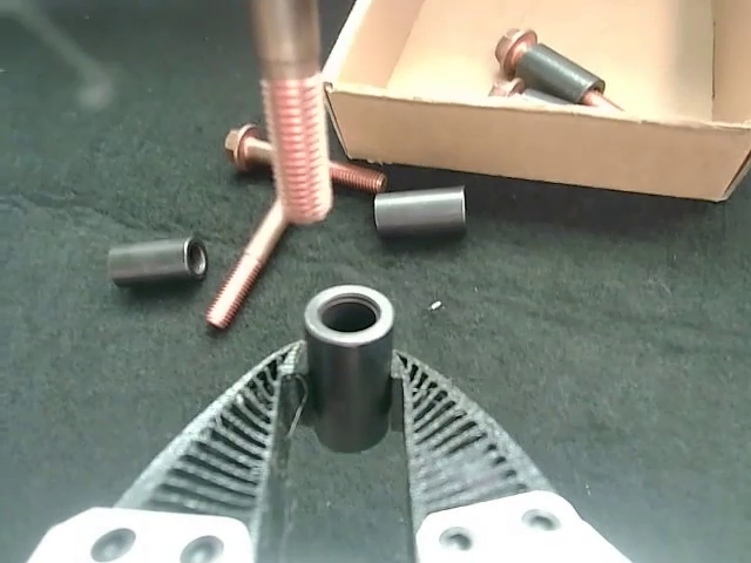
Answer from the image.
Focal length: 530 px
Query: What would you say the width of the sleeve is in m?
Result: 0.018 meters
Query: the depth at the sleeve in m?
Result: 0.108 meters
